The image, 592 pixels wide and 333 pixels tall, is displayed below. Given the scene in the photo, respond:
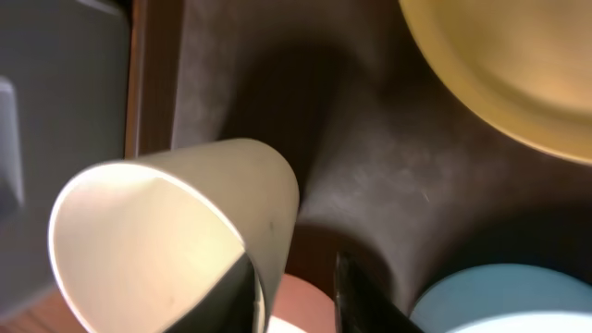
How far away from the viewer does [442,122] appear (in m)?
0.137

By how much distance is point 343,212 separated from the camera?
0.529 ft

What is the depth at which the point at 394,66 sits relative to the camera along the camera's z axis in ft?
0.443

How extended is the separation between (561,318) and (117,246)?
0.164 meters

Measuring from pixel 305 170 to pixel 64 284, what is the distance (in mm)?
109

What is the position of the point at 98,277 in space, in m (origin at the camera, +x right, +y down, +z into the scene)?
(-0.070, 0.040, 0.107)

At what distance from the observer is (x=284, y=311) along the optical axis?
13.8 centimetres

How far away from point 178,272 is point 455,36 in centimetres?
15.5

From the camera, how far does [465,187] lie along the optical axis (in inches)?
5.63

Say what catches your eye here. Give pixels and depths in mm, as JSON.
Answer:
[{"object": "white cup", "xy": [166, 230], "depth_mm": 133}]

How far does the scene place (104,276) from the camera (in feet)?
0.358

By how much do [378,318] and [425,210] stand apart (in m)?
0.101

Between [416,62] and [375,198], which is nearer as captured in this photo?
[416,62]

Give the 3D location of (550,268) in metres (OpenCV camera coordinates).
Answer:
(0.125, 0.050, 0.145)

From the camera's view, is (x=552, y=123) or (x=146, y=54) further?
(x=146, y=54)

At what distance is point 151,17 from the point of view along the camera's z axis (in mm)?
152

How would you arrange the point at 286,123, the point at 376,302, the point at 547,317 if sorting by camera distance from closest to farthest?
the point at 376,302, the point at 547,317, the point at 286,123

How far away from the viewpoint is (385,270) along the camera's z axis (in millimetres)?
166
